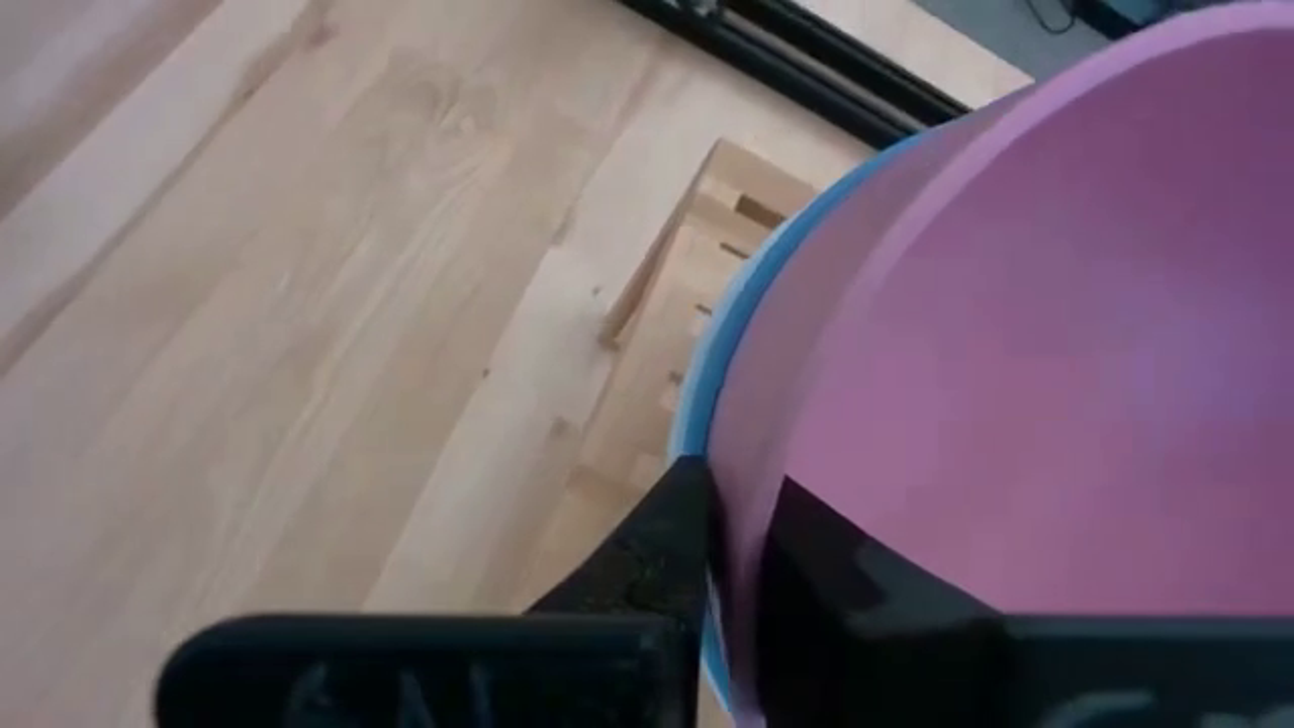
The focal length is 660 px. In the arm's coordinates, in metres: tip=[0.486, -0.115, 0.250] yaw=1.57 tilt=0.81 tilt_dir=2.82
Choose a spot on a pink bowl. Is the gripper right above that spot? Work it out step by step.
Pink bowl: pixel (1013, 371)
Spot straight below the gripper: (712, 478)
Gap right in the image ≈ 0.065 m
Gap up in the image ≈ 0.025 m
Image right, in the arm's axes = (cos(yaw), sin(yaw)) = (cos(1.57), sin(1.57)) = (0.001, 1.000)
Image up, in the arm's axes = (-sin(yaw), cos(yaw)) = (-1.000, 0.001)
Move = gap right * image right + gap up * image up = 0.065 * (0.001, 1.000) + 0.025 * (-1.000, 0.001) = (-0.025, 0.065) m
Target = tip + move = (0.486, -0.115) + (-0.025, 0.065) = (0.461, -0.050) m
Length of the move = sqrt((-0.025)^2 + 0.065^2) = 0.070 m
Lined up (within 0.02 m)? 0.070 >= 0.02, so no
